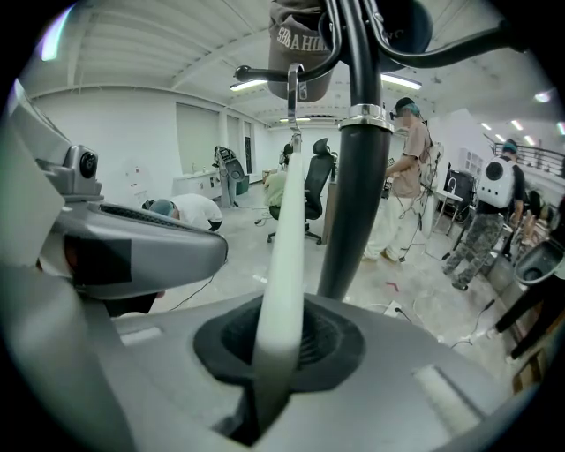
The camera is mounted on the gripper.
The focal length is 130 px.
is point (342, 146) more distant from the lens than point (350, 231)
No
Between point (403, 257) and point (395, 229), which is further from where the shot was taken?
Point (403, 257) is further.
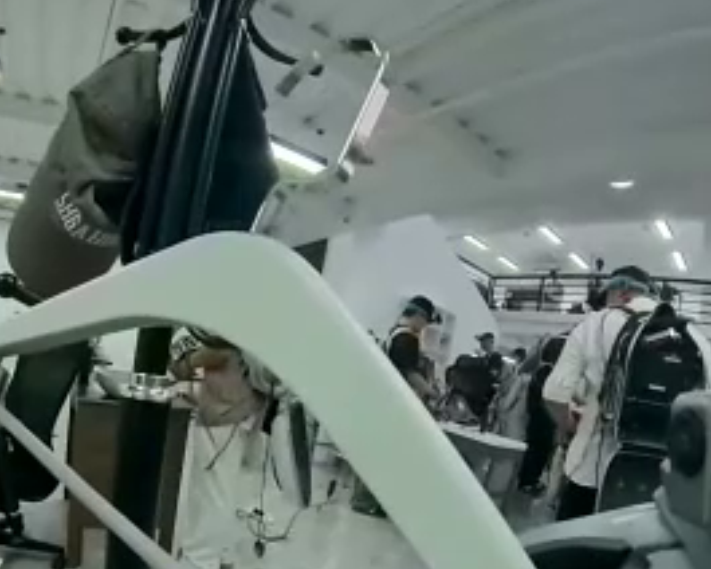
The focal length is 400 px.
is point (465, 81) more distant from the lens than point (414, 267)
No
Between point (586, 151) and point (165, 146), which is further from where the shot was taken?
Point (586, 151) is further.
